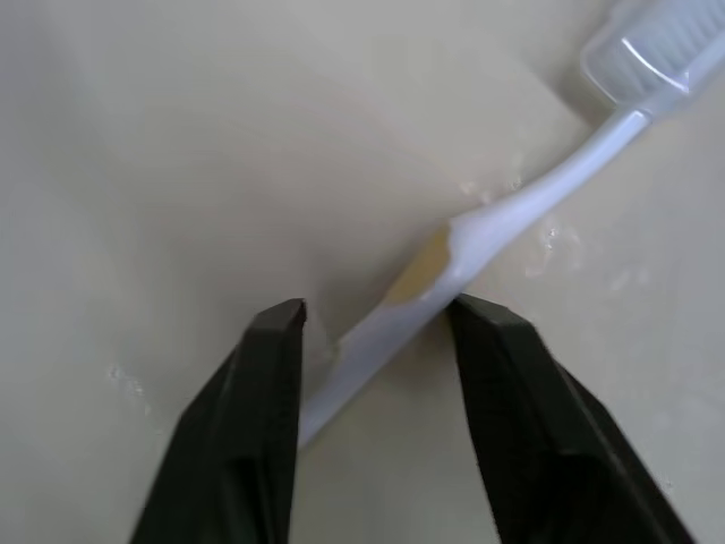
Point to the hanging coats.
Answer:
I can't spot any hanging coats.
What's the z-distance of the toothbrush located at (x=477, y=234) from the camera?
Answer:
about 0.090 m
